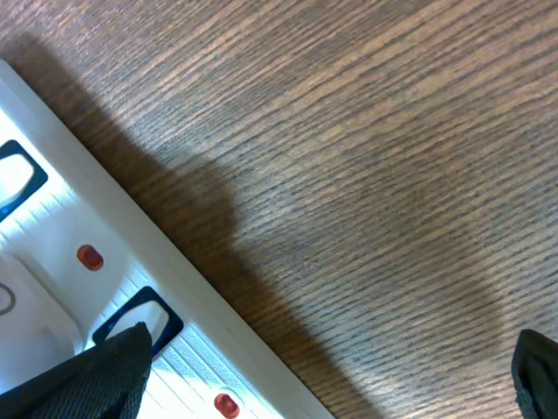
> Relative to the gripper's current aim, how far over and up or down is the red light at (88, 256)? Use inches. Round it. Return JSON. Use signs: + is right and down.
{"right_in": -3, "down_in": -1}
